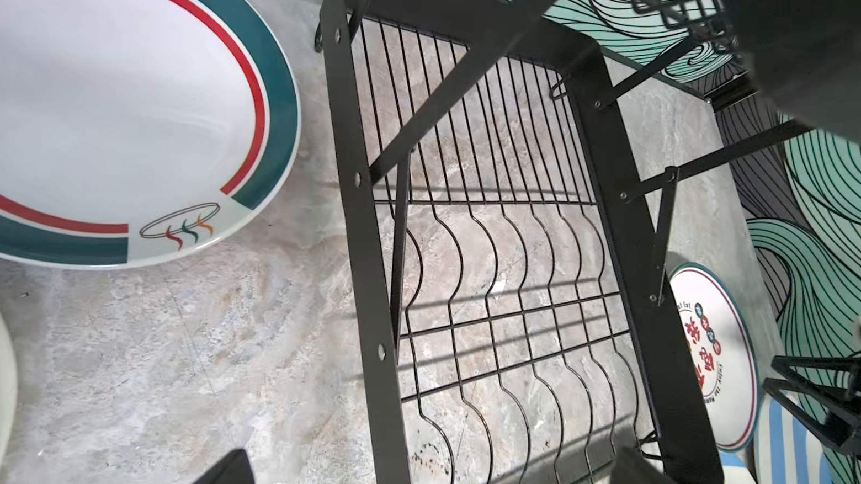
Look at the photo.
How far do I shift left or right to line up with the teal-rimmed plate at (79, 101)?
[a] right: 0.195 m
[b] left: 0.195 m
[b]
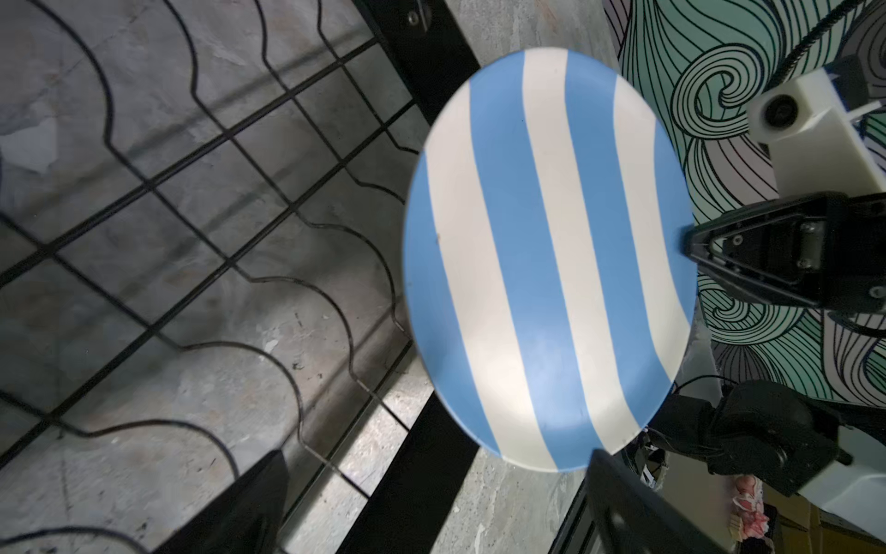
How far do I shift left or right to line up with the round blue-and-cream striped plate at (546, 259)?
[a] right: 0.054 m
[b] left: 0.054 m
[a]
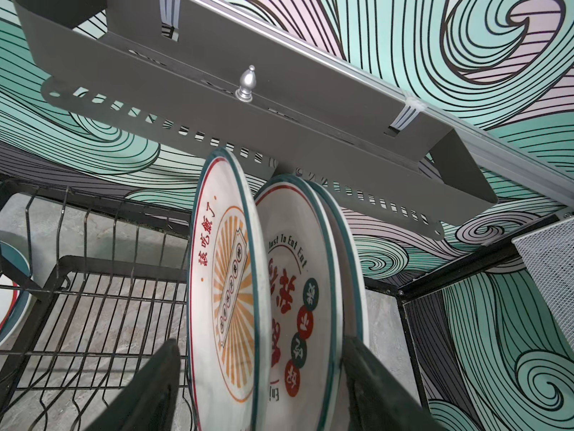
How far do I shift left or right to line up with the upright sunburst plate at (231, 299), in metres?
left: 0.019 m
